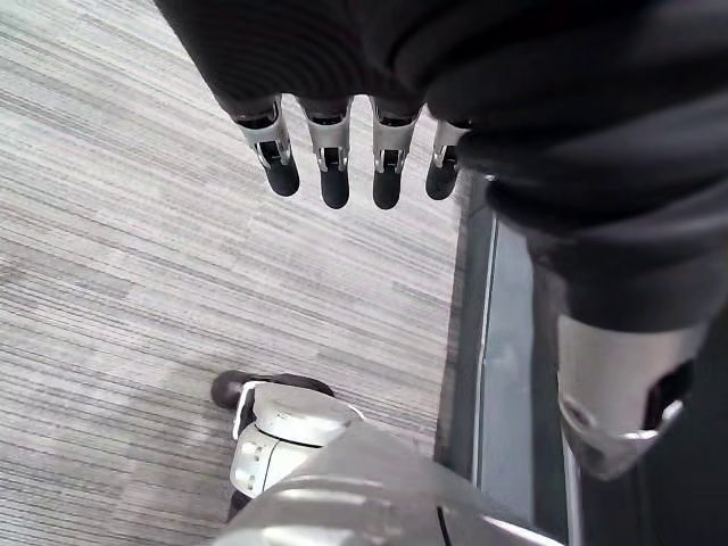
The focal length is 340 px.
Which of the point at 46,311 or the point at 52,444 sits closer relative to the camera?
the point at 52,444

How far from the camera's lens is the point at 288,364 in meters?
0.574

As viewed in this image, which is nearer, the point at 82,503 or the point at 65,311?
the point at 82,503

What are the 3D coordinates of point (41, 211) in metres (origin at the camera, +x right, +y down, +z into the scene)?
(-0.499, -0.109, 0.508)

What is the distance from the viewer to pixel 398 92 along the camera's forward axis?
8.6 cm

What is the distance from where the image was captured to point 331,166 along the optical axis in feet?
0.546

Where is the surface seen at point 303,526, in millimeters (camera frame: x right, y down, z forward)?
(-31, 102, 146)

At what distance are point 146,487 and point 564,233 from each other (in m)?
0.580

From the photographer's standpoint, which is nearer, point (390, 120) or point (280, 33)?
point (280, 33)

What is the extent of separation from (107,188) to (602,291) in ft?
2.305

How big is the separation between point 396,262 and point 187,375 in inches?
16.94

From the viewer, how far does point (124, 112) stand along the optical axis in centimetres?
61.0

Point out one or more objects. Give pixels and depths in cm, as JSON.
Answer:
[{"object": "striped floor", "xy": [114, 283], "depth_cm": 51.5}]

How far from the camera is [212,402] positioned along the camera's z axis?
512 mm

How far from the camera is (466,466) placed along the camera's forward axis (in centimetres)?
52.6

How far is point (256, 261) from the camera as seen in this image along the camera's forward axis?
2.014 ft

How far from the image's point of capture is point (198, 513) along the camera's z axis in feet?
1.507

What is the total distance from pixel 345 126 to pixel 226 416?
0.501 metres
